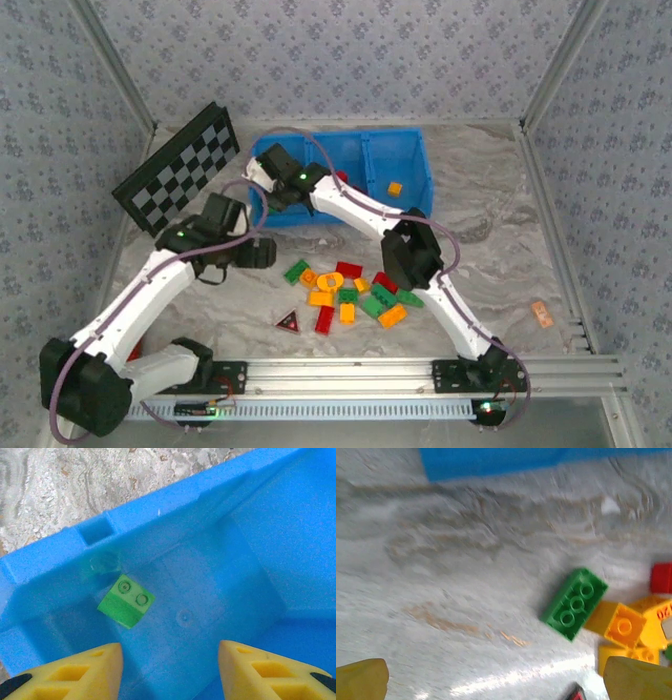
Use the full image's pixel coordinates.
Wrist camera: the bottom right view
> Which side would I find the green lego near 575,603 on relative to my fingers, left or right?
right
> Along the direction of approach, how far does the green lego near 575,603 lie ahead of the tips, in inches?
~4.5 in
